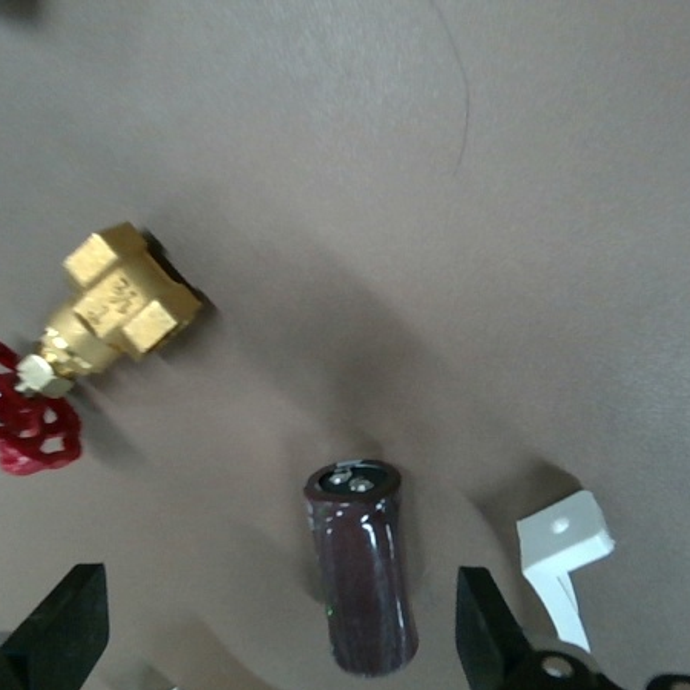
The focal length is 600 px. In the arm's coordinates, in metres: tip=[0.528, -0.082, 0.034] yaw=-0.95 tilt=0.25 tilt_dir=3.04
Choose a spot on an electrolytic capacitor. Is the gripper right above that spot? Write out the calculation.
Electrolytic capacitor: at (361, 569)
Spot straight below the gripper: (309, 520)
Gap right in the picture ≈ 0.021 m
Gap up in the picture ≈ 0.000 m
Picture right, in the arm's axes = (cos(yaw), sin(yaw)) = (cos(-0.95), sin(-0.95)) = (0.582, -0.813)
Picture up, in the arm's axes = (-sin(yaw), cos(yaw)) = (0.813, 0.582)
Move = gap right × picture right + gap up × picture up = 0.021 × (0.582, -0.813) + 0.000 × (0.813, 0.582) = (0.012, -0.017) m
Goal = tip + move = (0.528, -0.082) + (0.012, -0.017) = (0.540, -0.099) m
Length of the move = √(0.012² + (-0.017)²) = 0.021 m
Lined up (within 0.02 m)? 0.021 ≥ 0.02, so no
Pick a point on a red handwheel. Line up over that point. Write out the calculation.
Red handwheel: at (14, 414)
Spot straight below the gripper: (309, 520)
Gap right in the picture ≈ -0.081 m
Gap up in the picture ≈ 0.046 m
Picture right, in the arm's axes = (cos(yaw), sin(yaw)) = (cos(-0.95), sin(-0.95)) = (0.582, -0.813)
Picture up, in the arm's axes = (-sin(yaw), cos(yaw)) = (0.813, 0.582)
Move = gap right × picture right + gap up × picture up = -0.081 × (0.582, -0.813) + 0.046 × (0.813, 0.582) = (-0.010, 0.093) m
Goal = tip + move = (0.528, -0.082) + (-0.010, 0.093) = (0.518, 0.011) m
Length of the move = √((-0.010)² + 0.093²) = 0.094 m
Lined up to begin with (within 0.02 m)? 0.094 ≥ 0.02, so no
